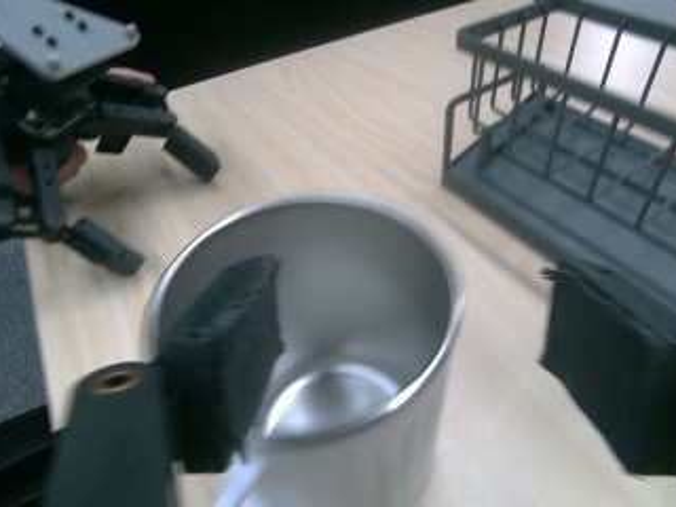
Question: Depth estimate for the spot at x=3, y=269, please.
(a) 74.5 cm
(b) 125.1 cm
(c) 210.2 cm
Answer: (b) 125.1 cm

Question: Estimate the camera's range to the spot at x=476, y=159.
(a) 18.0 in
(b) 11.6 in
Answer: (b) 11.6 in

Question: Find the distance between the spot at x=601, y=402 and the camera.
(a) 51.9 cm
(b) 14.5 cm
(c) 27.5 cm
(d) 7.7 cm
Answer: (d) 7.7 cm

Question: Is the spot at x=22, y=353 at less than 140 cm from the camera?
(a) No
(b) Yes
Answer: (b) Yes

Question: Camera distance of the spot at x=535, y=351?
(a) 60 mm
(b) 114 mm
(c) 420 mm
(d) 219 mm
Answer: (d) 219 mm

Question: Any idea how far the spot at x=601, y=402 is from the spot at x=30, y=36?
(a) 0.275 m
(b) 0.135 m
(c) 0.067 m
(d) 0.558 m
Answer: (a) 0.275 m

